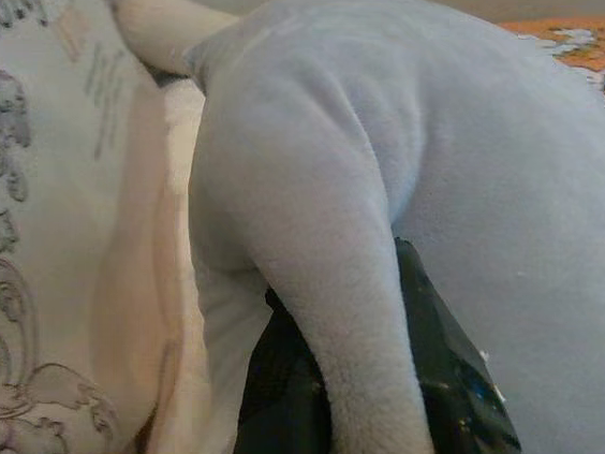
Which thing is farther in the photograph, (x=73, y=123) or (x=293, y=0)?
(x=73, y=123)

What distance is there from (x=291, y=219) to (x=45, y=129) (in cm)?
34.3

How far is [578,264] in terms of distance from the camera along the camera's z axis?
98mm

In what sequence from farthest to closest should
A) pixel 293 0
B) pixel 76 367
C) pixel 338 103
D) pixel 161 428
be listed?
1. pixel 161 428
2. pixel 76 367
3. pixel 293 0
4. pixel 338 103

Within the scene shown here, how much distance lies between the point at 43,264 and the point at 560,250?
280mm

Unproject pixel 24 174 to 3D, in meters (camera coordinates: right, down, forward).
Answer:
(-0.178, -0.034, 0.286)

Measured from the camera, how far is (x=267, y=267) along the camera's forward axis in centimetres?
7.1

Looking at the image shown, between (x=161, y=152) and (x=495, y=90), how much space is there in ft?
2.087

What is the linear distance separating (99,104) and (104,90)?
62 mm

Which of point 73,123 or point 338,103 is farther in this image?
point 73,123

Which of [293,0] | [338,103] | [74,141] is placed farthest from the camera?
[74,141]

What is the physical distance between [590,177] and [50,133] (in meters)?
0.369

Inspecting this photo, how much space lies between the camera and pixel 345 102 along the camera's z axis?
96mm

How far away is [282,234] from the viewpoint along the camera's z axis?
7.0 centimetres

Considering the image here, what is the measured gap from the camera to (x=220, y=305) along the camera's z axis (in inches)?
5.34

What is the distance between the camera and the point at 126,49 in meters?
0.842

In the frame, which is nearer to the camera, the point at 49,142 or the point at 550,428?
the point at 550,428

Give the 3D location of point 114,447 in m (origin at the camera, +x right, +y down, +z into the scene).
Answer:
(-0.113, 0.132, 0.264)

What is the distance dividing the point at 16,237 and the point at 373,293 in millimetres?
257

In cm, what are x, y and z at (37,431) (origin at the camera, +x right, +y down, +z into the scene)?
(-11.9, 9.2, 19.9)

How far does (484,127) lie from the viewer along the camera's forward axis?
115mm

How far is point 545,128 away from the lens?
0.391 ft

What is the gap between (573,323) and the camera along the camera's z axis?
9.2cm
